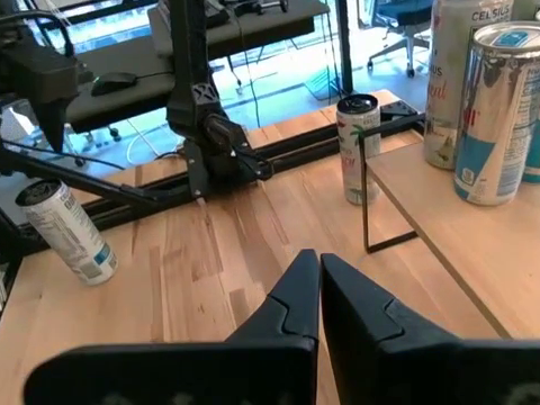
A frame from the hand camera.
### Which side of centre would the white can located at (x=55, y=214) appear on in a copy of this photo wrongly mirrored left-to-right twice, right or left?
left

### If the gripper ignored the item closer to the image's bottom edge, which of the palm-print can located at (x=358, y=107) or the white can located at (x=55, y=214) would it pick?
the palm-print can

### Which side of the palm-print can located at (x=358, y=107), right or left as the camera sees it, would you poke so that it slides closer to the white can located at (x=55, y=214)?
right

### Imagine walking toward the camera from a point far beyond both objects along its line of sight. Which would you reach second, the silver can located at (x=515, y=45) or the palm-print can located at (x=358, y=107)?
the silver can

### Which side of the frame, left or right, would you cut away to lose the palm-print can located at (x=358, y=107) while keeping the silver can located at (x=515, y=45)?
left

### Starting at the camera, which would the arm touch after the shorter straight move, the silver can located at (x=515, y=45) or the white can located at (x=55, y=214)?
the silver can

